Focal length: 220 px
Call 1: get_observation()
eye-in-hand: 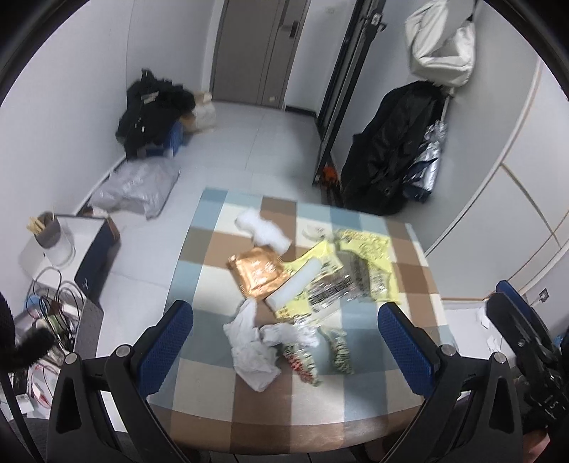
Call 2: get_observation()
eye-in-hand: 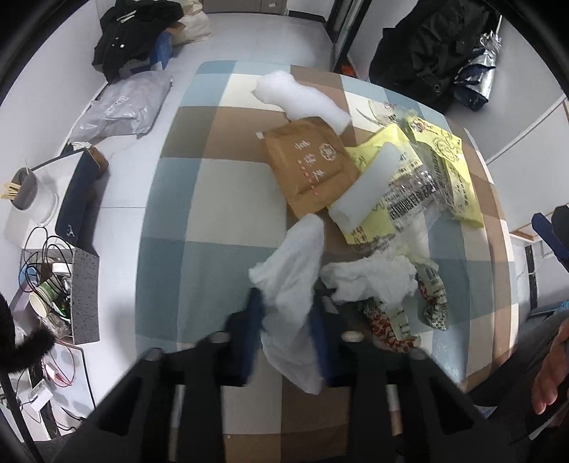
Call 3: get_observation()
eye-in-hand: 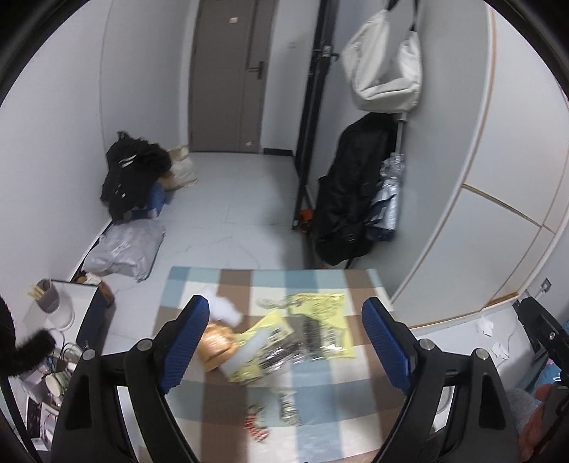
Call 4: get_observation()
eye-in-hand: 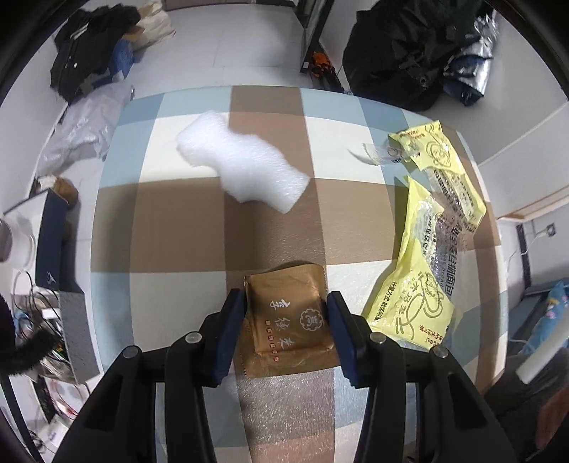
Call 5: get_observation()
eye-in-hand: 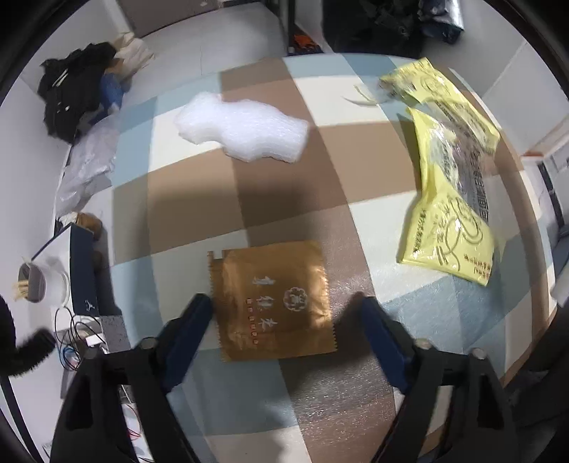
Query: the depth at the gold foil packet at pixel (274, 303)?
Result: The gold foil packet at pixel (274, 303) sits about 0.113 metres away.
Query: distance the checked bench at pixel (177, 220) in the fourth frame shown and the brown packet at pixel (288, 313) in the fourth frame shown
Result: Somewhere around 0.087 metres.
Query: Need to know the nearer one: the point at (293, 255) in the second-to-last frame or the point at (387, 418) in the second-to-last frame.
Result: The point at (387, 418) in the second-to-last frame is closest.
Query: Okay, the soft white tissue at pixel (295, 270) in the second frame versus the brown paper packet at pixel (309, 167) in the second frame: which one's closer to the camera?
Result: Should be the soft white tissue.
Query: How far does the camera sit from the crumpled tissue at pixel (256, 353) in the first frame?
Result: Estimated at 0.203 metres.
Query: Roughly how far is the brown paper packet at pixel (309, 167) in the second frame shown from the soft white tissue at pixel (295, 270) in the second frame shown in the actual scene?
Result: They're about 0.070 metres apart.
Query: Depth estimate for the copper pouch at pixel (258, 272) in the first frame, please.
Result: 0.265 metres.
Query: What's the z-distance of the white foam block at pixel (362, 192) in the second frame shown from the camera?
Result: 0.134 metres from the camera.
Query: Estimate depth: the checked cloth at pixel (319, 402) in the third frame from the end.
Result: Its depth is about 0.249 metres.
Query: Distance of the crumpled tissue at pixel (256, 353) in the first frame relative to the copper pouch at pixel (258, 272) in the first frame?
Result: Best guess: 0.098 metres.
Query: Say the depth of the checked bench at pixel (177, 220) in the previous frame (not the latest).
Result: Approximately 0.125 metres.
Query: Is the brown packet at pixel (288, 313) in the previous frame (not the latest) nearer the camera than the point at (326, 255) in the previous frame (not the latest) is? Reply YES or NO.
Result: YES
